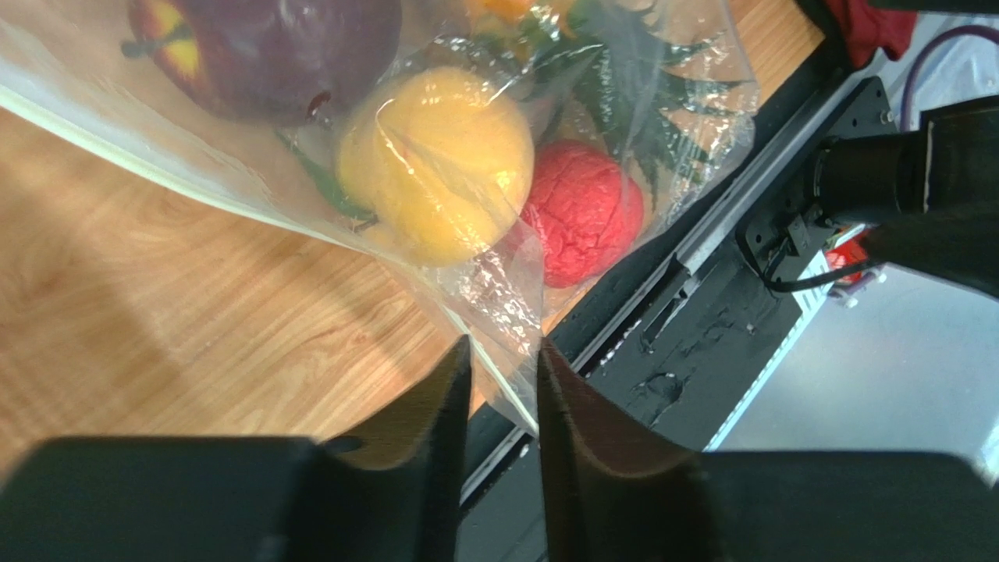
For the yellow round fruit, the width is 7 cm.
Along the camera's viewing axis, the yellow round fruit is 17 cm out.
